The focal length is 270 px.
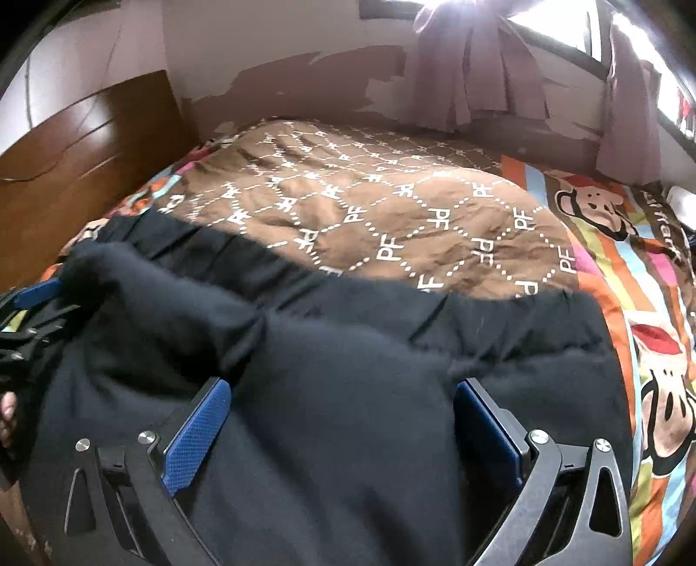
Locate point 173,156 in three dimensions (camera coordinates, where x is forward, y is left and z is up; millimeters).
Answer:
(878, 758, 652)

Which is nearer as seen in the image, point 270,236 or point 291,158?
point 270,236

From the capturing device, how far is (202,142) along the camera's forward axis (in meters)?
1.010

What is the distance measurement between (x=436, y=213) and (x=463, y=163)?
38.6cm

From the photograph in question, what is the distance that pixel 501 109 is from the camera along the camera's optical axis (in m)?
0.542

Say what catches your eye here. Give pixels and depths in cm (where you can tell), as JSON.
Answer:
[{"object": "curtained window", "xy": [478, 65]}, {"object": "brown patterned bedspread", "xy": [391, 209], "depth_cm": 31.8}, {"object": "wooden headboard", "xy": [78, 166]}]

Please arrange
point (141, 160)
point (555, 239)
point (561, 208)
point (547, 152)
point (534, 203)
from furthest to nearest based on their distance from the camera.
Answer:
1. point (141, 160)
2. point (547, 152)
3. point (561, 208)
4. point (534, 203)
5. point (555, 239)

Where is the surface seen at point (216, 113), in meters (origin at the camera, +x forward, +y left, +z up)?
(0.884, 0.576, 0.853)

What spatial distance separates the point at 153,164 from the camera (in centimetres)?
79.1

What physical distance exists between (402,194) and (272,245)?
0.588ft

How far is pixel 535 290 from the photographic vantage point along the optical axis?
8.45 inches

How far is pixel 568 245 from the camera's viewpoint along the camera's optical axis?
22.5cm

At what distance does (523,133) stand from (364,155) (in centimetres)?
56.7

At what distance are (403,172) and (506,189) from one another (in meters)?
0.166

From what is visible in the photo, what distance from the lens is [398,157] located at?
0.552 metres

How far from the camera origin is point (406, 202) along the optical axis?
31.7 centimetres

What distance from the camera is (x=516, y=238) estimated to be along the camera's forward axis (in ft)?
0.813
